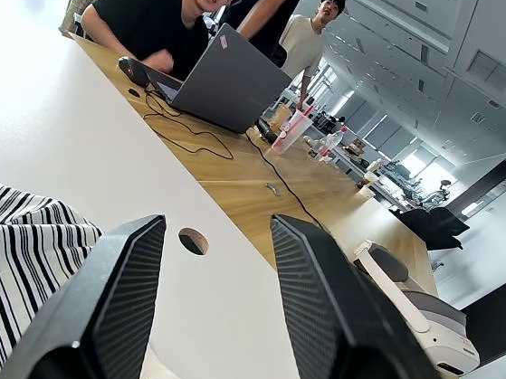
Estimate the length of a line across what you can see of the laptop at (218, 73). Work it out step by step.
True size ≈ 22.4 cm
Endpoints: (186, 111), (246, 42)
Size in pixels = √((246 − 186)² + (111 − 42)²) = 91 px
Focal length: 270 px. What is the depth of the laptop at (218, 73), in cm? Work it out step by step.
Distance = focal length × true size / size in pixels = 270 × 22.4 / 91 = 66.5 cm
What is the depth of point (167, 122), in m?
0.63
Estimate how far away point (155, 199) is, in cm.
39.1
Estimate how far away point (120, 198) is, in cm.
35.2
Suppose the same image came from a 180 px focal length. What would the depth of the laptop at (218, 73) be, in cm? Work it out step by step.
Distance = focal length × true size / size in pixels = 180 × 22.4 / 91 = 44.3 cm
